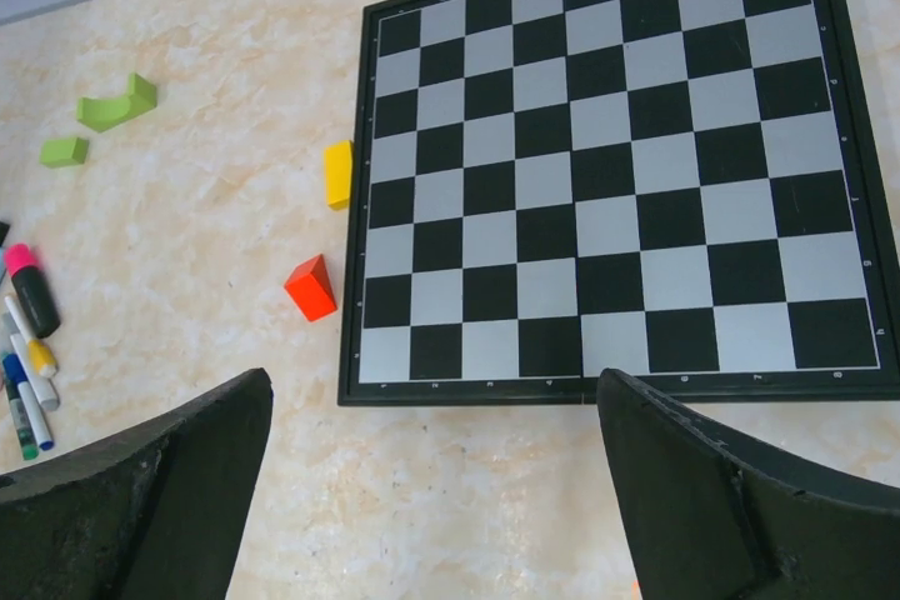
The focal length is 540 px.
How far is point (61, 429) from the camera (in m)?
0.467
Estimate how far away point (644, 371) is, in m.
0.298
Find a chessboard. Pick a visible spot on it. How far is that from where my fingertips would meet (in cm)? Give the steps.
Where the fingertips would meet: pixel (434, 378), depth ≈ 14.9 cm
Chessboard: pixel (618, 188), depth ≈ 32.7 cm
Ahead = object depth − fingertip depth = 32.7 − 14.9 = 17.8 cm
Right of the fingertips ≈ 10.6 cm
Down from the fingertips ≈ -9.1 cm
Total distance = √(ahead² + right² + down²) = √(17.8² + 10.6² + (-9.1)²) = 22.6 cm
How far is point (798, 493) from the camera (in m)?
0.068
